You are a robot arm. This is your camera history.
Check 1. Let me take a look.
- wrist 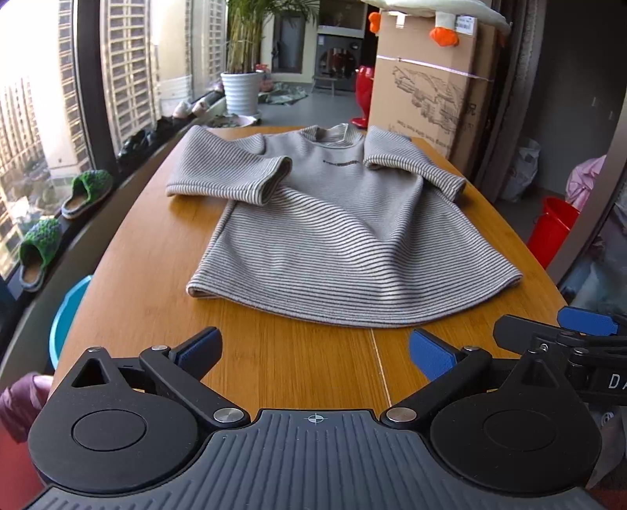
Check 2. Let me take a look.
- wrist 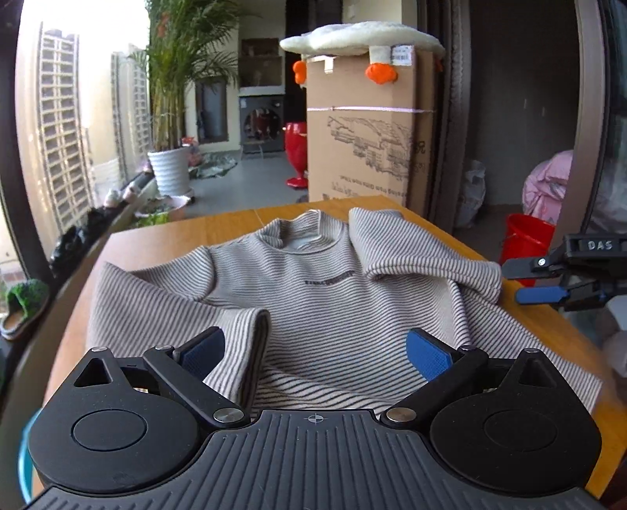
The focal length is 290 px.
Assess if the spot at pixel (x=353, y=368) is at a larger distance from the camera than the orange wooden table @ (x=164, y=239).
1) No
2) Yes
1)
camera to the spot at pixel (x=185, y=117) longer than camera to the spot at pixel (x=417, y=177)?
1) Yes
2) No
1)
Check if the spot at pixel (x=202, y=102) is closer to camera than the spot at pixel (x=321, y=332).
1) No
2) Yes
1)
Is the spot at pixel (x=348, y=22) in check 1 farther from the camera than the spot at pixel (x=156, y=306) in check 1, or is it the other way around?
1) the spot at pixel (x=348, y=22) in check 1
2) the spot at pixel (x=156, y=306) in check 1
1)
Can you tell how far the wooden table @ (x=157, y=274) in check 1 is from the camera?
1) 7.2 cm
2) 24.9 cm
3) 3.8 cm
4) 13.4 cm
2)
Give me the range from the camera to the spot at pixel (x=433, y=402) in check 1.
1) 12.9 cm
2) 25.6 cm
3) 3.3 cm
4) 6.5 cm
4)
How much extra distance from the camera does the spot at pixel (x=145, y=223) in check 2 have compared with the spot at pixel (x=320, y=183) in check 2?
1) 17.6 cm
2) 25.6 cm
2)
